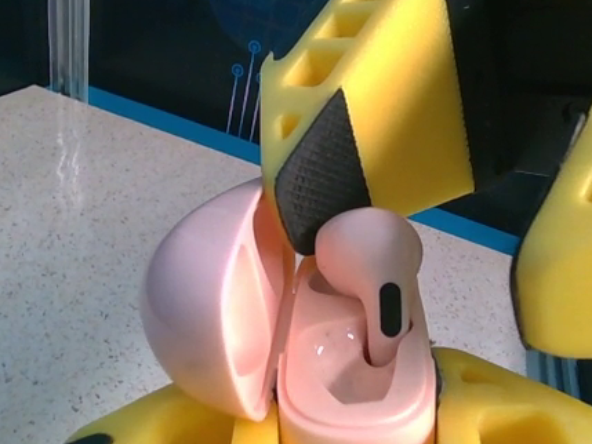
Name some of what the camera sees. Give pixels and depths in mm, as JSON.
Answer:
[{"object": "pale pink earbud", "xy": [370, 268], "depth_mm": 72}, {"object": "pink charging case", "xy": [353, 424], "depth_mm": 62}]

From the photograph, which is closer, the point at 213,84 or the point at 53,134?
the point at 53,134

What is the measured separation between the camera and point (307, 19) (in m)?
0.111

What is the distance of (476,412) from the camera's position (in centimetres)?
6.5

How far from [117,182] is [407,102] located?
56.1 cm

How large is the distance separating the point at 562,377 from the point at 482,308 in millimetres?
100

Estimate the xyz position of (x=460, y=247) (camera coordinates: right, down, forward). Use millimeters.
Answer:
(201, 31, 644)

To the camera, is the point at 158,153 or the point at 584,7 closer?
the point at 584,7

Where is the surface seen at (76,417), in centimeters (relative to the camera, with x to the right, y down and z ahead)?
(-14.5, 13.0, 38.5)

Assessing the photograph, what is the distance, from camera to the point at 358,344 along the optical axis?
0.073 metres

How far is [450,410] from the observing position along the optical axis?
0.066 m

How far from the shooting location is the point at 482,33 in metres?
0.119

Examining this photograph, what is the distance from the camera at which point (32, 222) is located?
539 millimetres

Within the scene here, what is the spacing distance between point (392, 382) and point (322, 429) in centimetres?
1.1

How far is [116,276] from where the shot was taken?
1.640 feet

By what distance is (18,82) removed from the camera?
75.8 cm

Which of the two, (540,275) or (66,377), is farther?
(66,377)
